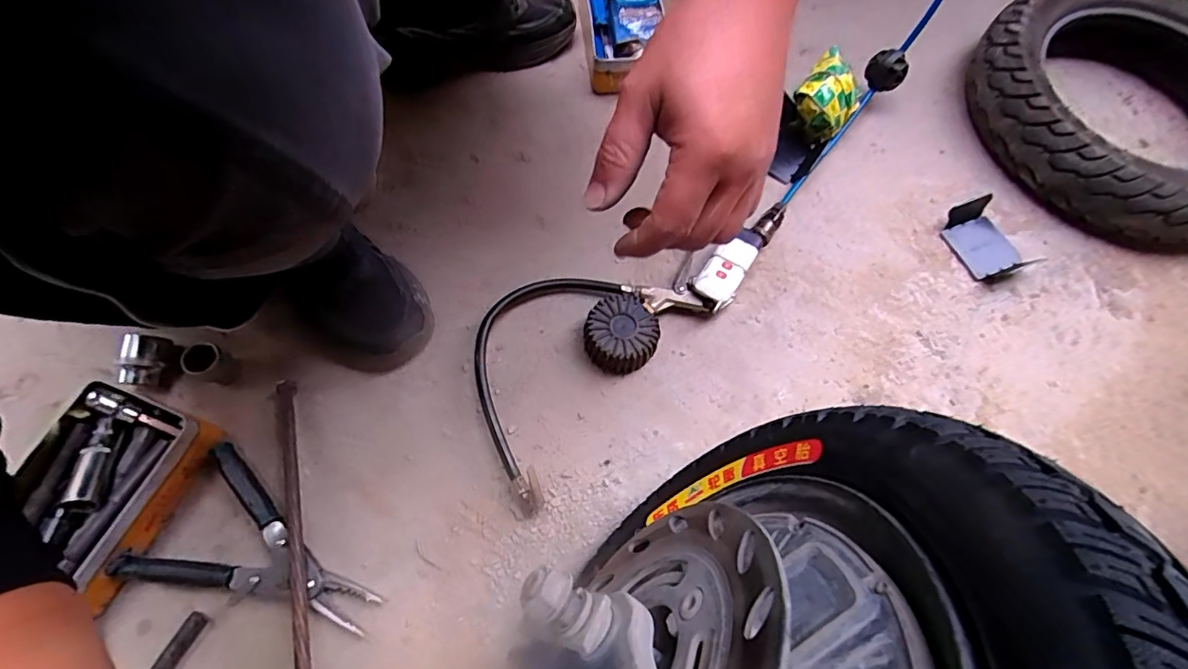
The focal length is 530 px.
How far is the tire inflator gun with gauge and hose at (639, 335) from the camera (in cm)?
54.6
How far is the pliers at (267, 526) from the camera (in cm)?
45.1
